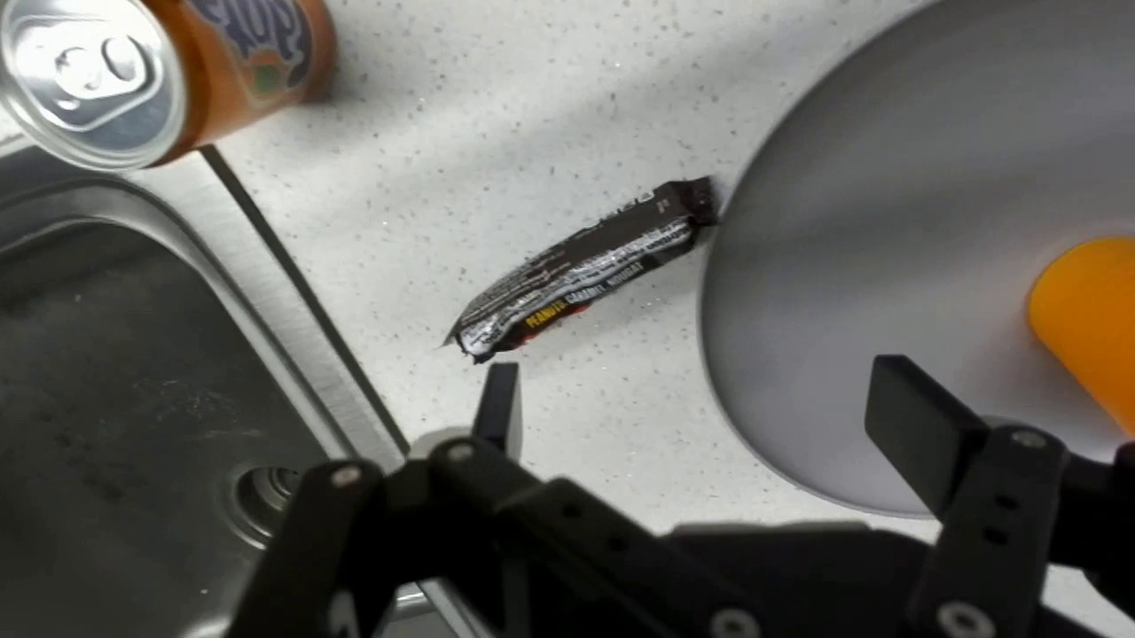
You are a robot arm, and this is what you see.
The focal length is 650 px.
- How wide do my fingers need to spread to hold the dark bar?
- I'd estimate 0.030 m.
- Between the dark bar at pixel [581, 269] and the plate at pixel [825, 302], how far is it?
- About 0.118 m.
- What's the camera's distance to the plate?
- It's about 0.301 m away.
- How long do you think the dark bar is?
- 0.134 m, roughly.
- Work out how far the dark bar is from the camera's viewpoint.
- Depth: 0.272 m.
